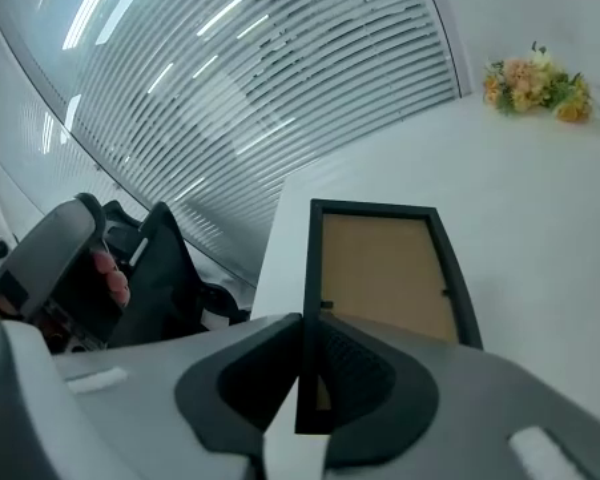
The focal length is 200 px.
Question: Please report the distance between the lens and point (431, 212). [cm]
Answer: About 12.7 centimetres.

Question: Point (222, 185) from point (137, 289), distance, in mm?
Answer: About 402 millimetres.

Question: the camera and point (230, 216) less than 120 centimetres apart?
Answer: Yes.

